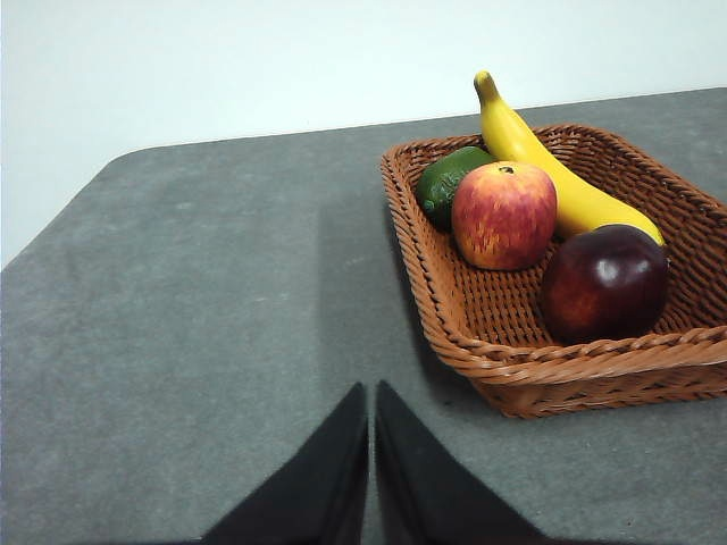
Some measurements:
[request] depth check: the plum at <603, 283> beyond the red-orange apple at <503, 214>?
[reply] No
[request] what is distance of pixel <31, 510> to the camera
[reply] Pixel <31, 510> sits about 240 mm away.
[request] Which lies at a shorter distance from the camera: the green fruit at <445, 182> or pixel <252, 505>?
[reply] Pixel <252, 505>, it seems.
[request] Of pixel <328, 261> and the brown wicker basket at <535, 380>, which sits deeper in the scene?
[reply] Probably pixel <328, 261>.
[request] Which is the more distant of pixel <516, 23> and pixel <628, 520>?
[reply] The more distant is pixel <516, 23>.
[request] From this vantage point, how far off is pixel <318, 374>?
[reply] I'd estimate 303 mm.
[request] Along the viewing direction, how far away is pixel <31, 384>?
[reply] Looks like 315 mm.
